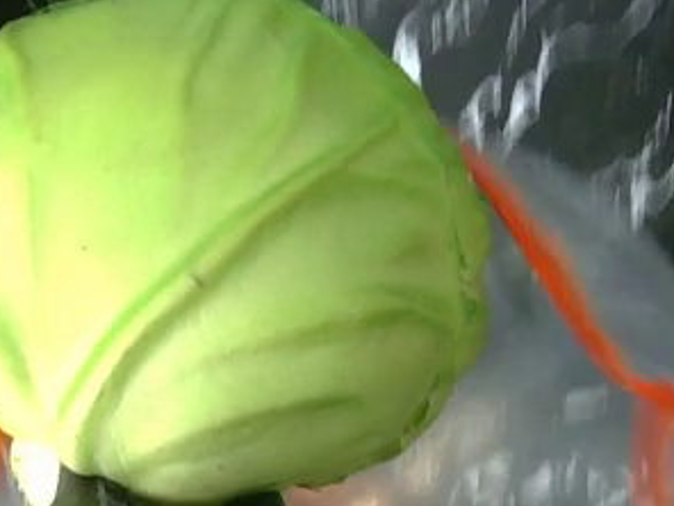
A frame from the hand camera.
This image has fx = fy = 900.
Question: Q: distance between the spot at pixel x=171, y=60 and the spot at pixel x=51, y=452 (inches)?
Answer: 2.1 in.

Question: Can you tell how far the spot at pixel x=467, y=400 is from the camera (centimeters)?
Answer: 40.0 cm.

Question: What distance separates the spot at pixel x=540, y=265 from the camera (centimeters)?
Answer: 39.6 cm.

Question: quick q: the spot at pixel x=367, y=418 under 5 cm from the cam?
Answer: Nope.

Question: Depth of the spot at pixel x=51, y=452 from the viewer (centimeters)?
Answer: 11.2 cm.

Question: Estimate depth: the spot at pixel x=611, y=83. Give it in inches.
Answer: 15.5 in.

